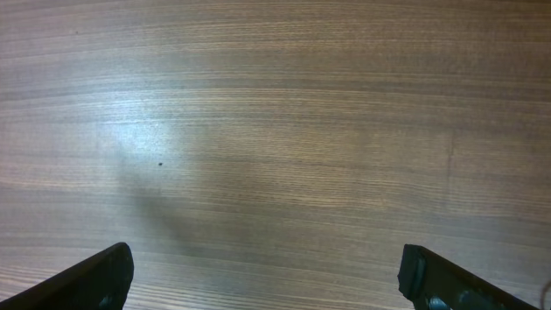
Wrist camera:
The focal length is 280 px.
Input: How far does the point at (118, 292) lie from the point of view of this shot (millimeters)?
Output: It's roughly 86 mm from the lens.
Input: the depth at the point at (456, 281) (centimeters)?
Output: Close to 7.1 cm.
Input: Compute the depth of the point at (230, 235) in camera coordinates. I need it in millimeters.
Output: 381 mm, roughly.
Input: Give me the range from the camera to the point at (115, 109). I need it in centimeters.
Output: Approximately 41.1 cm.
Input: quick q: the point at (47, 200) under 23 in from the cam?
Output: Yep
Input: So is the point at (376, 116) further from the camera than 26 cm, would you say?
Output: Yep
